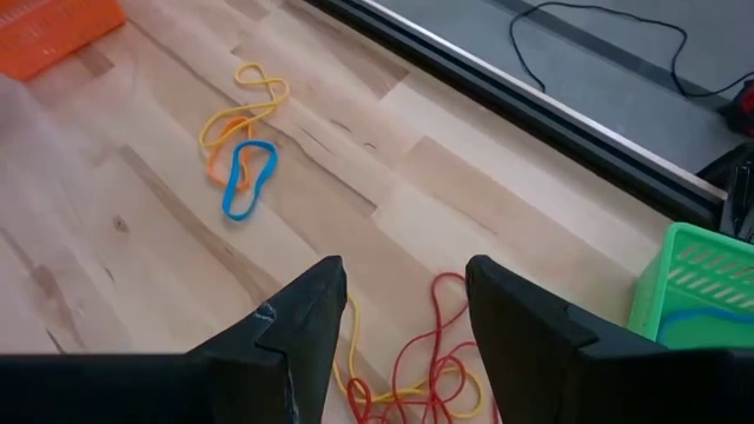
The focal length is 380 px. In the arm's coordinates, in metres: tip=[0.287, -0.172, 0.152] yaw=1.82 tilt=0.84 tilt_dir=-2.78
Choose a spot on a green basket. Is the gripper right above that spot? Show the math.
Green basket: at (695, 293)
Spot straight below the gripper: (423, 348)
Error right in the image: about 0.172 m
Error up in the image: about 0.028 m
Image right, in the arm's axes = (cos(yaw), sin(yaw)) = (cos(1.82), sin(1.82)) = (-0.247, 0.969)
Image up, in the arm's axes = (-sin(yaw), cos(yaw)) = (-0.969, -0.247)
Move = error right * image right + error up * image up = 0.172 * (-0.247, 0.969) + 0.028 * (-0.969, -0.247) = (-0.070, 0.160) m
New position = tip + move = (0.287, -0.172) + (-0.070, 0.160) = (0.217, -0.012) m
Distance to move = sqrt((-0.070)^2 + 0.160^2) = 0.175 m
Lined up (within 0.02 m)? 0.175 >= 0.02, so no
